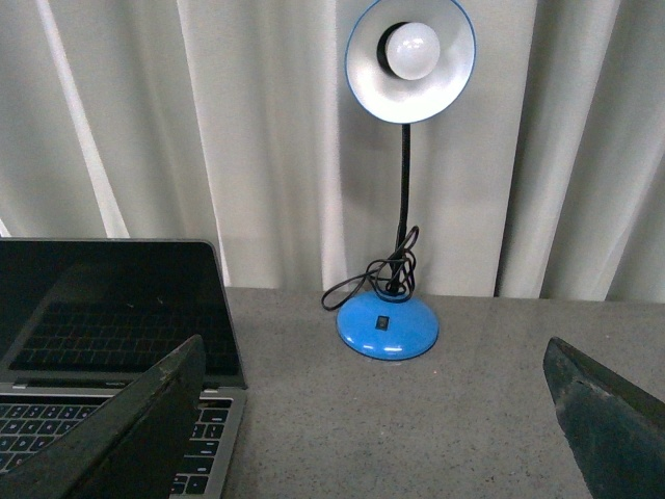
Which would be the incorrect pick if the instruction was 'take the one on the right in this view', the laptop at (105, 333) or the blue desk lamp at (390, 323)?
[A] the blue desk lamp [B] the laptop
[B]
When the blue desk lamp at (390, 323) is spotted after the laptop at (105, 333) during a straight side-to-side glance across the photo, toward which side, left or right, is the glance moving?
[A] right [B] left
[A]
